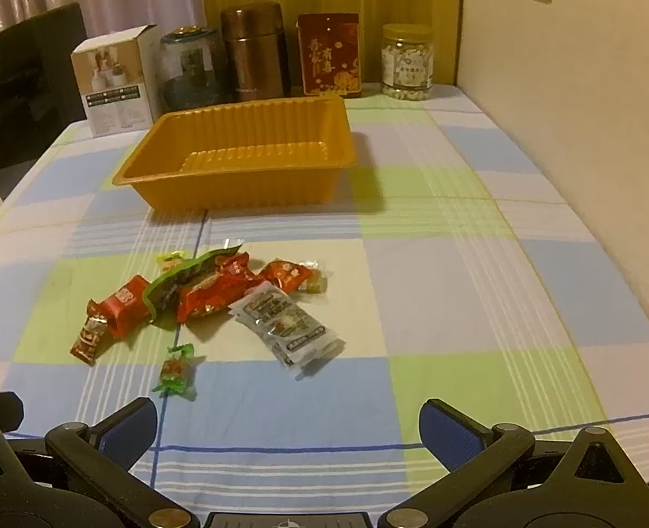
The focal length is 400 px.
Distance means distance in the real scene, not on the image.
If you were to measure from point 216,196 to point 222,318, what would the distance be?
0.544ft

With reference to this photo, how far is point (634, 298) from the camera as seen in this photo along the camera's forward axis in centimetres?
34.5

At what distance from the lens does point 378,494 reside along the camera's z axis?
22.6cm

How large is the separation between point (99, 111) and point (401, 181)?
55.6cm

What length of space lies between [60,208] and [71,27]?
70.8 cm

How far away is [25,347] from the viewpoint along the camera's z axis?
0.309 metres

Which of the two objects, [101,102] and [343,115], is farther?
[101,102]

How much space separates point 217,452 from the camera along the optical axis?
9.78 inches

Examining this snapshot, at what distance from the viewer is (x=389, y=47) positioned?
0.666 m

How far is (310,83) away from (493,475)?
0.726 meters

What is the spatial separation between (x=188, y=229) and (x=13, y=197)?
15.16 inches

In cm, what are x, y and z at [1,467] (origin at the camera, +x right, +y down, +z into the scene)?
(-6.1, 3.8, 5.1)

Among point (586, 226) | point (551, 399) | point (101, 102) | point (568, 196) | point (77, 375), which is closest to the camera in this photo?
point (551, 399)

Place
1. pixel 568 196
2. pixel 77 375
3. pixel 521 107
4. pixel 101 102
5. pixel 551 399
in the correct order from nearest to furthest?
pixel 551 399 → pixel 77 375 → pixel 568 196 → pixel 521 107 → pixel 101 102

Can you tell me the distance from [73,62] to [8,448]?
2.437 feet

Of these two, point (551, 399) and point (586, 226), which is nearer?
point (551, 399)

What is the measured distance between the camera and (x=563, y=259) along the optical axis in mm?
389

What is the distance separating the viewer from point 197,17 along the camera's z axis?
4.251 feet

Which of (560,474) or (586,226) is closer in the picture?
(560,474)

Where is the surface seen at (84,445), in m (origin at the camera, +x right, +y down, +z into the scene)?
(-0.052, 0.039, 0.070)

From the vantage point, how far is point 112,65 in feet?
1.880

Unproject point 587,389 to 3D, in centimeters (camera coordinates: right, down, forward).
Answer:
(22.2, 9.6, 27.3)

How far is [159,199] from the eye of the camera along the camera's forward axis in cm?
44.0
